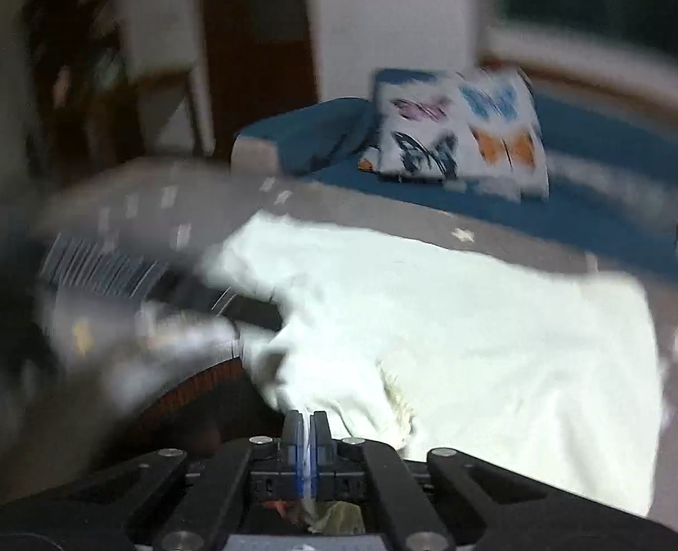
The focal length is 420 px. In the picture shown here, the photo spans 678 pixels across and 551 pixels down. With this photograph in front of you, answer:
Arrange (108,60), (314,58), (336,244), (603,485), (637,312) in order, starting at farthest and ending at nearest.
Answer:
(108,60) → (314,58) → (336,244) → (637,312) → (603,485)

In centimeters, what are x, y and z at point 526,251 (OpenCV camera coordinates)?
(17.9, -2.6, 37.1)

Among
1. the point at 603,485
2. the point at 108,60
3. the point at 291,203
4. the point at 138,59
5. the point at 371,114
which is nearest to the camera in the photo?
the point at 603,485

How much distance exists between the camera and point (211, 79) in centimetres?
236.7

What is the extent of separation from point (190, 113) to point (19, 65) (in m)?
2.774

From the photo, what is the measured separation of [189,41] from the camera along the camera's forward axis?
7.437ft

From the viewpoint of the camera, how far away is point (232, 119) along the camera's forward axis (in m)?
2.465

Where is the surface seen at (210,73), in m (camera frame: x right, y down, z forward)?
(-0.780, -1.304, 2.344)

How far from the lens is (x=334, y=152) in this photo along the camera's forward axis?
160.4cm

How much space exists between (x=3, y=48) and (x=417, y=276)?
5.078 m

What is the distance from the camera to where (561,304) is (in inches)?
11.45

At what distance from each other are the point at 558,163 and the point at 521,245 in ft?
4.350

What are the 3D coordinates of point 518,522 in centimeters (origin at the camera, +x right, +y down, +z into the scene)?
(3.1, 3.9, 5.5)

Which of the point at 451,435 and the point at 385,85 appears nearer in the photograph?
the point at 451,435

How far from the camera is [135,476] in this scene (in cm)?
7.0

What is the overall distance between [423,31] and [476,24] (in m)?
0.251

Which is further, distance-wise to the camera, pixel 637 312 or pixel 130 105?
pixel 130 105

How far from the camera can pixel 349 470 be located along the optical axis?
9.0 centimetres

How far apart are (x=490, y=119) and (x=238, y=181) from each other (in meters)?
1.117

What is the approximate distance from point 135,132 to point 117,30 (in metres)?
0.896

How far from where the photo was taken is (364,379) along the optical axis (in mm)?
167

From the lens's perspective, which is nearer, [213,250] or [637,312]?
[637,312]

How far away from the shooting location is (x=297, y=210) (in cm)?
45.5
